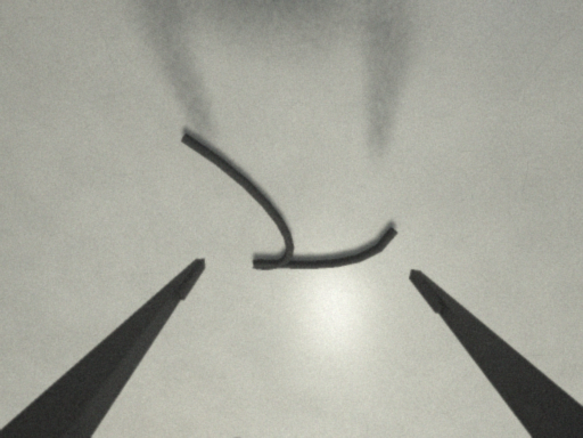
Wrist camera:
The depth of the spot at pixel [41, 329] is 24.1 cm.
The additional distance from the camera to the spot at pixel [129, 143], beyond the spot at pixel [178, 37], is 2.4 cm.
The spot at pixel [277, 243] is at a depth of 19.3 cm.
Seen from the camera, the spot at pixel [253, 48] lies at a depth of 14.8 cm.
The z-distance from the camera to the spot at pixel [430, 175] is 16.8 cm.
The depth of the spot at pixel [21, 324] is 24.0 cm.
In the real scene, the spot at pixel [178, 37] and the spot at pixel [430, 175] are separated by 18.6 cm, point to point.
